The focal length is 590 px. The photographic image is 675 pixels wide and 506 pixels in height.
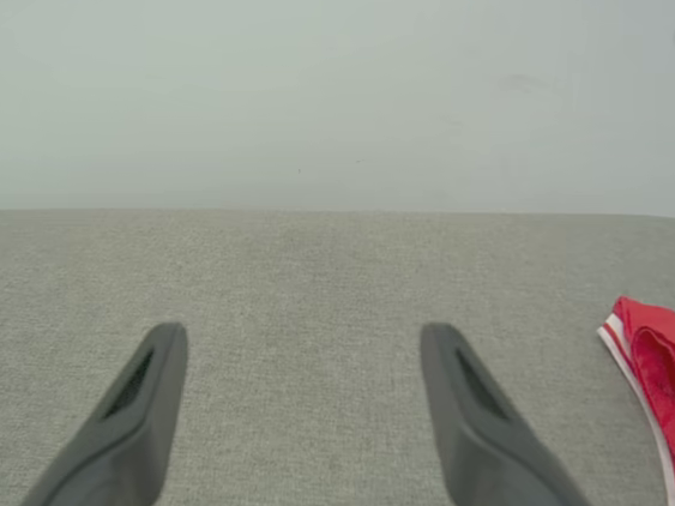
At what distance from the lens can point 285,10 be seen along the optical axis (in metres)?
0.635

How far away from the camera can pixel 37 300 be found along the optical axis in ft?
1.295

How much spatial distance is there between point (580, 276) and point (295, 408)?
0.237m

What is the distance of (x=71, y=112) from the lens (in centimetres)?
69.3

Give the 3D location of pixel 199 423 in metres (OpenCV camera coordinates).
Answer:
(-0.071, 0.089, 0.296)

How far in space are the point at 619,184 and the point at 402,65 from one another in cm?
28.7

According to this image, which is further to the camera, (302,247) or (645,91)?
(645,91)

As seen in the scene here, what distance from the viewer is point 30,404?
30.8cm

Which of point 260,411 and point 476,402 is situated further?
point 260,411

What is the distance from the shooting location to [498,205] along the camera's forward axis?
73.0cm

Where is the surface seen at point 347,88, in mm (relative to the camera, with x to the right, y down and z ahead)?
(10, -180, 670)

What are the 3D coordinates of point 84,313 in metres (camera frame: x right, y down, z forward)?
(-0.169, 0.040, 0.381)

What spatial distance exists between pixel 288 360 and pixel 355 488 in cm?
9.5

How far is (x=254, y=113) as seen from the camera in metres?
0.686

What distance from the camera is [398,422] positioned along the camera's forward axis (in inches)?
11.79

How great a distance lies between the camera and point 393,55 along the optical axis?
65.4 centimetres

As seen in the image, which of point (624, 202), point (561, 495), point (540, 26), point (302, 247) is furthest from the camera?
point (624, 202)

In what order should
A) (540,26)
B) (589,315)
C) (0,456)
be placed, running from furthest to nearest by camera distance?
1. (540,26)
2. (589,315)
3. (0,456)

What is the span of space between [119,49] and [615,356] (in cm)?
58.3

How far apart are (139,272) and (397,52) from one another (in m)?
0.381

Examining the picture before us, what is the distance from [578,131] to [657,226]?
0.642ft

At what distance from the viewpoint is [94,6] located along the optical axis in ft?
2.097

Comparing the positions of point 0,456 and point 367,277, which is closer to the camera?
point 0,456
